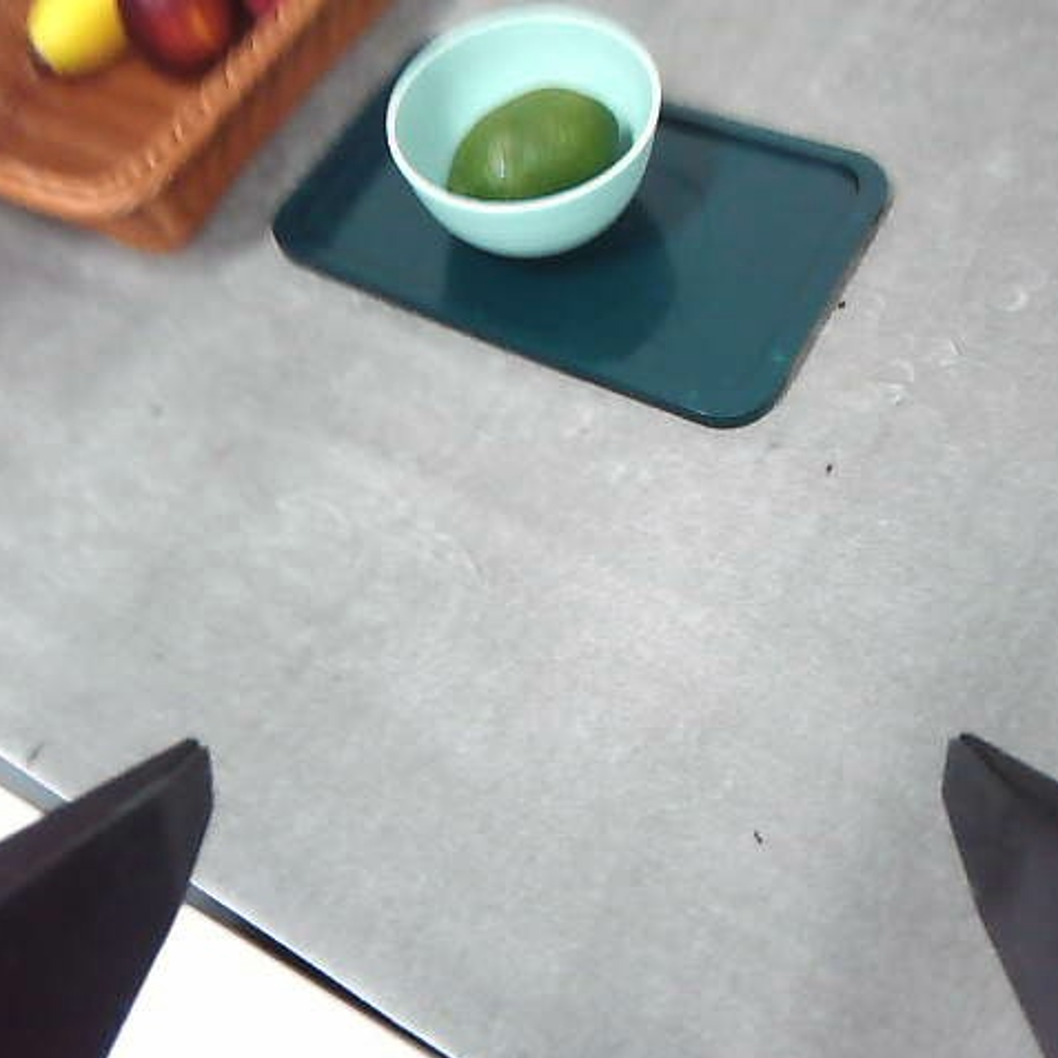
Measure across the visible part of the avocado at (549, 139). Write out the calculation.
True size ≈ 7.7 cm
Edges: (449, 174), (615, 118)
Apparent size = √((615 - 449)² + (174 - 118)²) = 175 px
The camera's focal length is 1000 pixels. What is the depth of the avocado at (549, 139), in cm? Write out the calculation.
Distance = focal length × true size / apparent size = 1000 × 7.7 / 175 = 44.0 cm
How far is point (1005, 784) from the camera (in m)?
0.106
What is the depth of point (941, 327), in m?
0.430
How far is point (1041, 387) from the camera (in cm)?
41.0
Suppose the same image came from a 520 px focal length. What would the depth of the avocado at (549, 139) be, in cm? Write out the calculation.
Distance = focal length × true size / apparent size = 520 × 7.7 / 175 = 22.9 cm
